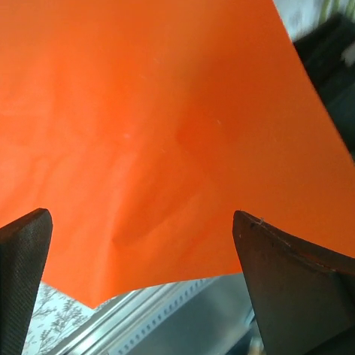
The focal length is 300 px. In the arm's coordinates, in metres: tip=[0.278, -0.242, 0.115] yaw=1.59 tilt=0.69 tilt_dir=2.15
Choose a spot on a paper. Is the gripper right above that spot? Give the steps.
Paper: pixel (126, 111)
Spot straight below the gripper: (64, 147)
Error right in the picture ≈ 0.055 m
Error up in the picture ≈ 0.019 m
Picture right, in the arm's axes = (cos(yaw), sin(yaw)) = (cos(1.59), sin(1.59)) = (-0.019, 1.000)
Picture up, in the arm's axes = (-sin(yaw), cos(yaw)) = (-1.000, -0.019)
Move = error right × picture right + error up × picture up = 0.055 × (-0.019, 1.000) + 0.019 × (-1.000, -0.019) = (-0.020, 0.055) m
New position = tip + move = (0.278, -0.242) + (-0.020, 0.055) = (0.258, -0.187) m
Distance to move = √((-0.020)² + 0.055²) = 0.059 m
Lined up (within 0.02 m)? 0.059 ≥ 0.02, so no
